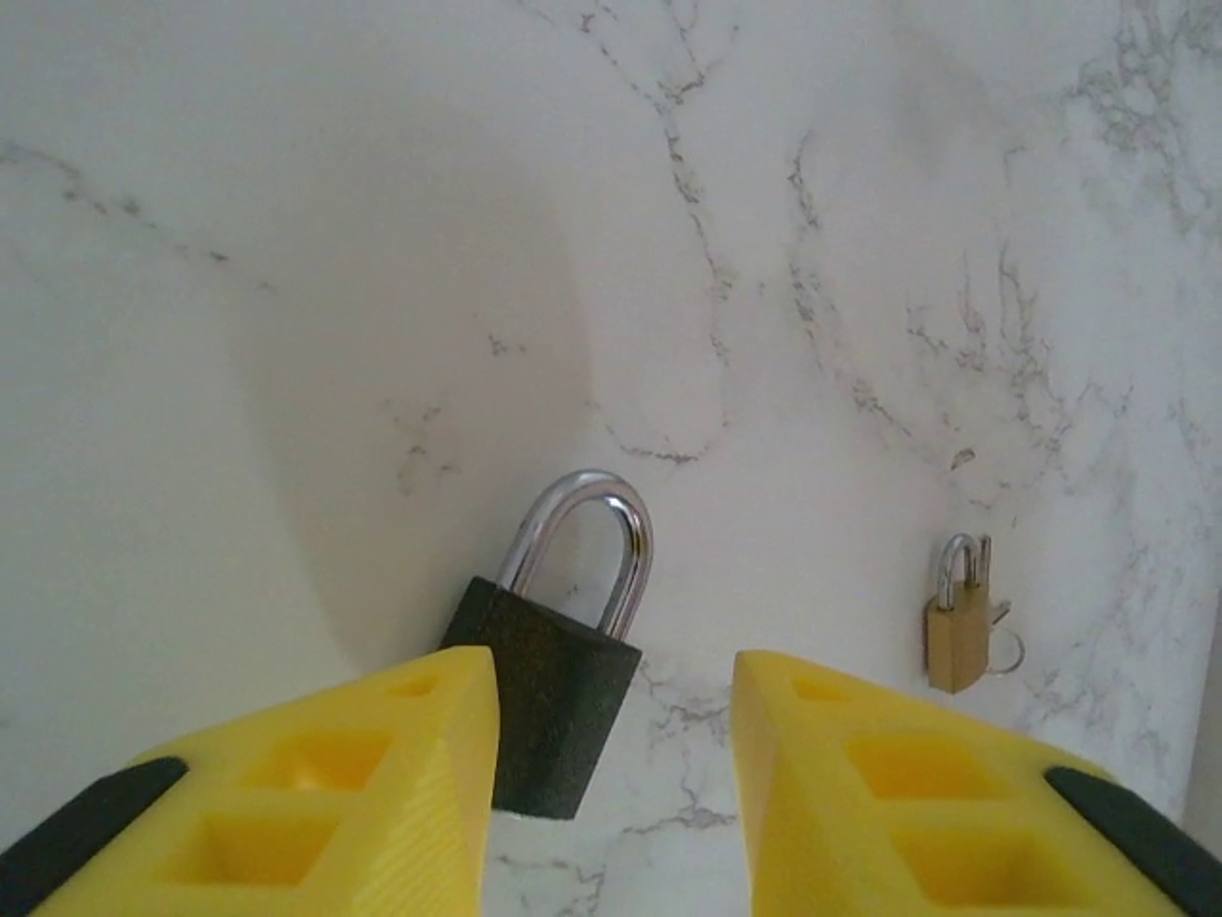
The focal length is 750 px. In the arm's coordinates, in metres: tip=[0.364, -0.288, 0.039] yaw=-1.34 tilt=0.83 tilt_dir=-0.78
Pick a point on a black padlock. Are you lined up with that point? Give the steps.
Black padlock: at (550, 696)
Going straight down, the gripper lands at: (551, 658)
Gap right in the picture ≈ 0.000 m
Gap up in the picture ≈ -0.006 m
Picture right, in the arm's axes = (cos(yaw), sin(yaw)) = (cos(-1.34), sin(-1.34)) = (0.229, -0.973)
Picture up, in the arm's axes = (-sin(yaw), cos(yaw)) = (0.973, 0.229)
Move = gap right × picture right + gap up × picture up = 0.000 × (0.229, -0.973) + (-0.006) × (0.973, 0.229) = (-0.006, -0.001) m
Goal = tip + move = (0.364, -0.288) + (-0.006, -0.001) = (0.358, -0.289) m
Length of the move = √((-0.006)² + (-0.001)²) = 0.006 m
Lined up (within 0.02 m)? 0.006 < 0.02, so yes
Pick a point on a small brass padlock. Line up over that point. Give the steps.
Small brass padlock: at (959, 640)
Going straight down, the gripper lands at: (551, 658)
Gap right in the picture ≈ 0.144 m
Gap up in the picture ≈ -0.034 m (measured in the arm's xy plane; from this camera angle, the point appears above the landing spot)
Picture right, in the arm's axes = (cos(yaw), sin(yaw)) = (cos(-1.34), sin(-1.34)) = (0.229, -0.973)
Picture up, in the arm's axes = (-sin(yaw), cos(yaw)) = (0.973, 0.229)
Move = gap right × picture right + gap up × picture up = 0.144 × (0.229, -0.973) + (-0.034) × (0.973, 0.229) = (0.000, -0.148) m
Goal = tip + move = (0.364, -0.288) + (0.000, -0.148) = (0.364, -0.436) m
Length of the move = √(0.000² + (-0.148)²) = 0.148 m
Already lined up (within 0.02 m)? 0.148 ≥ 0.02, so no
